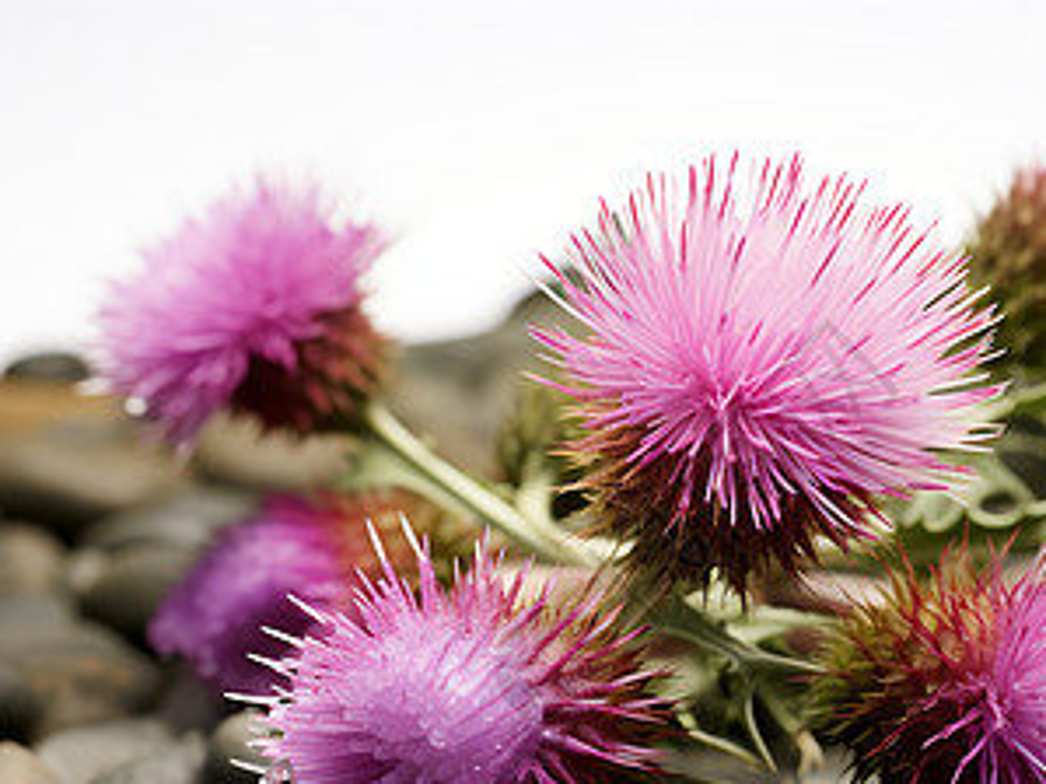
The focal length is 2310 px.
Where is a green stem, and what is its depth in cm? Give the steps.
Location: (470, 491)
Endpoints: (365, 418), (592, 565)
Apparent size = √((592 − 365)² + (565 − 418)²) = 270 px
Real size ≈ 3.0 cm
Depth = focal length × real size ÷ apparent size = 2310 × 3.0 ÷ 270 = 25.7 cm
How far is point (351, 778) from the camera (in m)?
0.191
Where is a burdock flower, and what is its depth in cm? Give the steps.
Location: (760, 365)
Endpoints: (585, 488), (935, 246)
Apparent size = √((935 − 585)² + (488 − 246)²) = 426 px
Real size ≈ 3.5 cm
Depth = focal length × real size ÷ apparent size = 2310 × 3.5 ÷ 426 = 19.0 cm
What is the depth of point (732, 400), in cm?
18.7
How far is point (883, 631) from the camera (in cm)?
20.1
